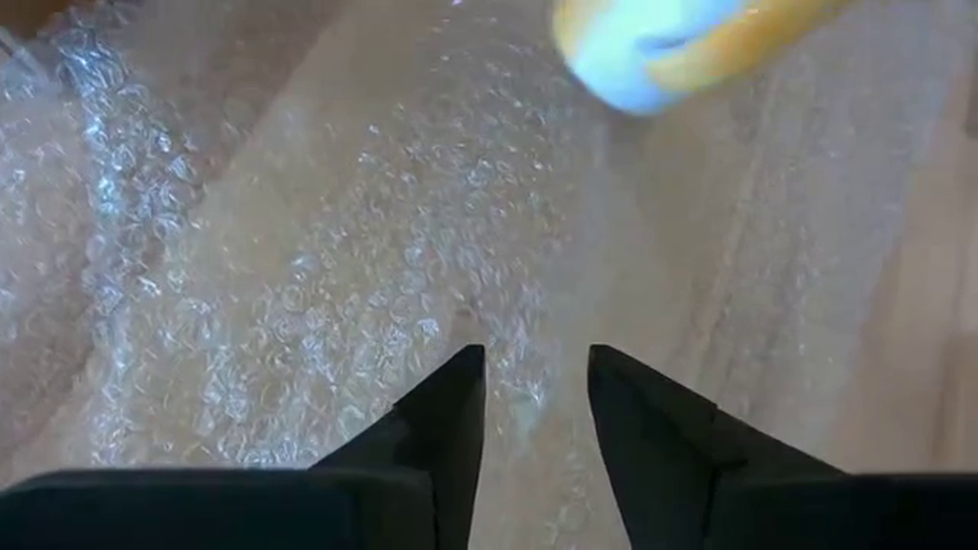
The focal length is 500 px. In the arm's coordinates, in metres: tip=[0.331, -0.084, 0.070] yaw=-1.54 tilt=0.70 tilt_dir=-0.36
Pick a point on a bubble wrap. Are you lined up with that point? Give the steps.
Bubble wrap: at (310, 174)
Going straight down, the gripper lands at: (457, 390)
Error right in the image: about -0.058 m
Error up in the image: about 0.076 m
Image right, in the arm's axes = (cos(yaw), sin(yaw)) = (cos(-1.54), sin(-1.54)) = (0.031, -1.000)
Image up, in the arm's axes = (-sin(yaw), cos(yaw)) = (1.000, 0.031)
Move = error right * image right + error up * image up = -0.058 * (0.031, -1.000) + 0.076 * (1.000, 0.031) = (0.074, 0.060) m
New position = tip + move = (0.331, -0.084) + (0.074, 0.060) = (0.405, -0.024) m
Length of the move = sqrt(0.074^2 + 0.060^2) = 0.095 m
Lined up (within 0.02 m)? 0.095 >= 0.02, so no
